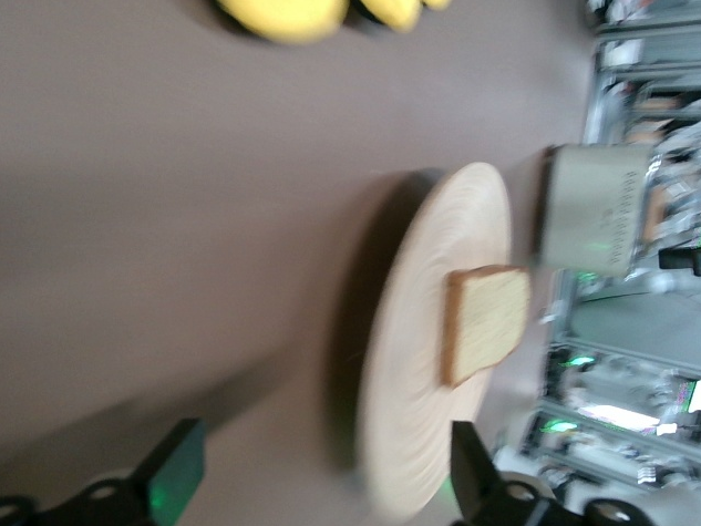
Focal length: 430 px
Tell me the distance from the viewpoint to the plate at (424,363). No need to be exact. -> 37 centimetres
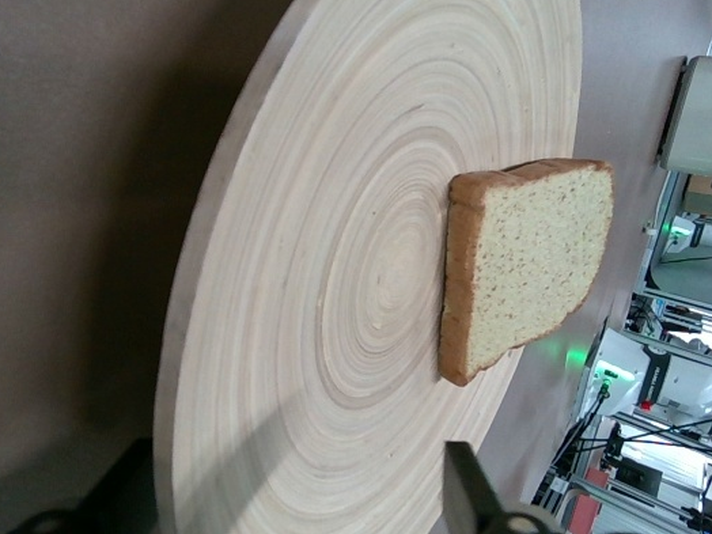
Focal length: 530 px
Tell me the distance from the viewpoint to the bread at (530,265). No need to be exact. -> 30 centimetres
